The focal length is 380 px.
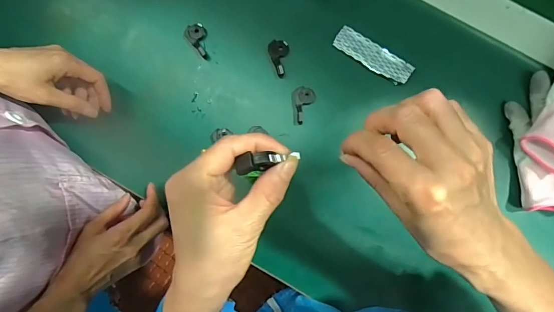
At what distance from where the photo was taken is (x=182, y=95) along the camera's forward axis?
499mm

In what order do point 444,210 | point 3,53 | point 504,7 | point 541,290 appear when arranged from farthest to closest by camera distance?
point 504,7, point 3,53, point 541,290, point 444,210

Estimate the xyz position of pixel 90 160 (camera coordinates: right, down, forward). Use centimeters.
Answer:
(-24.4, 0.6, 50.0)

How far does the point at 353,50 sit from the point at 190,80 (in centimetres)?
21.2

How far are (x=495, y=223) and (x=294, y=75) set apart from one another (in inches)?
12.20

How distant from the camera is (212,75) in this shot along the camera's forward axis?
500mm

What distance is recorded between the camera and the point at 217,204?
0.223 metres

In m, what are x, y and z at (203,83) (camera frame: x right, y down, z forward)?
(-0.096, -0.095, 0.500)

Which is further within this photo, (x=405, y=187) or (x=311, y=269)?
(x=311, y=269)

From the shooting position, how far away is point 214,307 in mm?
231

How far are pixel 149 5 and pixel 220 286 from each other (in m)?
0.415

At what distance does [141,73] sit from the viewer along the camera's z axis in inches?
19.70

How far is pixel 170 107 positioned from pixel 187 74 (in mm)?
48

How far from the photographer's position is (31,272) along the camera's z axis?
1.240ft

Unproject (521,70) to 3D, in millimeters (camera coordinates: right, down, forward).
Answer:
(298, -104, 466)

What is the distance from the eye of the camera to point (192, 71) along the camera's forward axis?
50.0 centimetres

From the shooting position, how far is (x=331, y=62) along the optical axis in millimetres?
481

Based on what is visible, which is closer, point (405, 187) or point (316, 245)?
point (405, 187)

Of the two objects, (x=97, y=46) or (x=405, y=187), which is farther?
(x=97, y=46)

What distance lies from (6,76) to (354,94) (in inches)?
15.09

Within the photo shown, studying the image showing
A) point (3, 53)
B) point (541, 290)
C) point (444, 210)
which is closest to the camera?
point (444, 210)

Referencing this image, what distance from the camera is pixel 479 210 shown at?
0.218m

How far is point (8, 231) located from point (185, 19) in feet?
1.036
